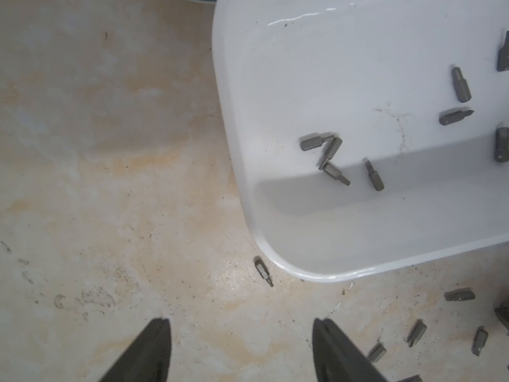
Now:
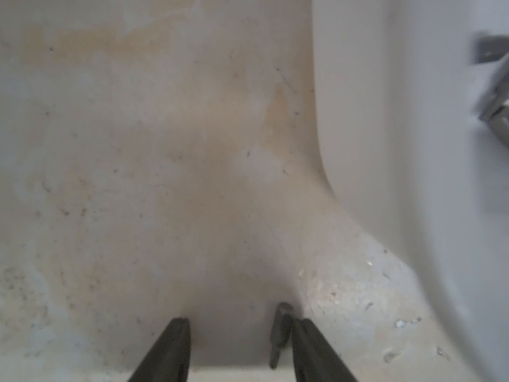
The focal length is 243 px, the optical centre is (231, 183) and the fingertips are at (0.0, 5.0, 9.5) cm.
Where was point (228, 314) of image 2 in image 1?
[225, 271]
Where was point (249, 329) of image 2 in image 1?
[236, 277]
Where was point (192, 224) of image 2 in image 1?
[201, 233]
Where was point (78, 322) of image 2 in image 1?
[154, 287]
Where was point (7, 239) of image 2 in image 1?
[115, 254]
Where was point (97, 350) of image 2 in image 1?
[164, 299]
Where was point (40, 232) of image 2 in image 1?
[131, 248]
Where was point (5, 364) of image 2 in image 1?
[121, 314]
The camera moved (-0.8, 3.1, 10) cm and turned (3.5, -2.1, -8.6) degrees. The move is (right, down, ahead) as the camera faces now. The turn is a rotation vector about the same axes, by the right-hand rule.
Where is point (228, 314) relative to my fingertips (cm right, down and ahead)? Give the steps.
In image 1: (225, 271)
Lens distortion: small, but non-square pixels can throw off triangulation
Estimated depth ≈ 9.4 cm
Right of the camera ≈ -0.1 cm
Down from the camera ≈ 4.7 cm
Offset = (right, down, depth) - fingertips = (-0.1, 4.7, 9.4) - (0.0, 5.0, 9.5) = (-0.1, -0.3, -0.1) cm
Would the fingertips close on that exact spot? yes
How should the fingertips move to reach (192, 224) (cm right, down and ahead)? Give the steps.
In image 1: (201, 233)
Lens distortion: small, but non-square pixels can throw off triangulation
Estimated depth ≈ 8.9 cm
Right of the camera = (x - centre x) * depth / focal length = (192 - 231) * 8.9 / 243 = -1.4 cm
Down from the camera = (y - centre y) * depth / focal length = (224 - 183) * 8.9 / 243 = 1.5 cm
Offset = (right, down, depth) - fingertips = (-1.4, 1.5, 8.9) - (0.0, 5.0, 9.5) = (-1.4, -3.5, -0.6) cm
Would the fingertips close on that exact spot? no
